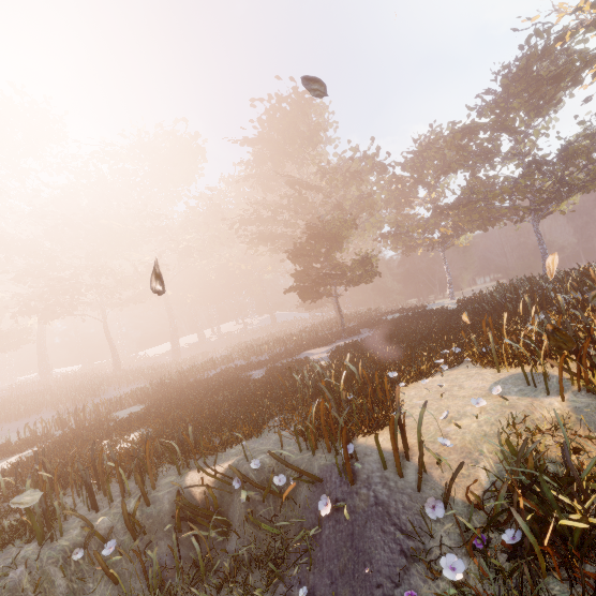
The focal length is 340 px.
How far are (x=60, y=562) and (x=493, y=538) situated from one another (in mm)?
6865

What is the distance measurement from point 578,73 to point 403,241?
24597 mm

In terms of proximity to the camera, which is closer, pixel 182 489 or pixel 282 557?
pixel 282 557

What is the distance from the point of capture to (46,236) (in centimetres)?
4280

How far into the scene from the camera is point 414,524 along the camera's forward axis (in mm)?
4463

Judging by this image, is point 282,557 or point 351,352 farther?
point 351,352

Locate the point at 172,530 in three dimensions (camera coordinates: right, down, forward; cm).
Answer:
(-238, 440, 671)

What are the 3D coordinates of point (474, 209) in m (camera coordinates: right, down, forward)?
(17.31, -8.70, 32.75)

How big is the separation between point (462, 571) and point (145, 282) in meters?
53.3

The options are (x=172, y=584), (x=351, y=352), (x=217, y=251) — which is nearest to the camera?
(x=172, y=584)

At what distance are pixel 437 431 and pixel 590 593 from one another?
2894mm

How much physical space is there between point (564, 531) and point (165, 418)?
39.5 feet

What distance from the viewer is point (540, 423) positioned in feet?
19.0

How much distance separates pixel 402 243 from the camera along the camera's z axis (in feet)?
146

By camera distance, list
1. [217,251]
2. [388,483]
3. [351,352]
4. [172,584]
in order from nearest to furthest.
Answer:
[388,483] < [172,584] < [351,352] < [217,251]

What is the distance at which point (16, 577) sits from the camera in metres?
5.59

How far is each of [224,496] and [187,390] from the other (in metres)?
12.6

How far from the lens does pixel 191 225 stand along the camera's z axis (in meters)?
49.8

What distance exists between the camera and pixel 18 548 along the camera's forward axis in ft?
21.4

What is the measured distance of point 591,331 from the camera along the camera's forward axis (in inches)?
279

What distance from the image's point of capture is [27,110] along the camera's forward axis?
149 ft

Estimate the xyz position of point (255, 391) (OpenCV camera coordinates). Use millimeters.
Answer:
(-1601, 3586, 13322)

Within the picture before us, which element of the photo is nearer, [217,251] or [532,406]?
[532,406]
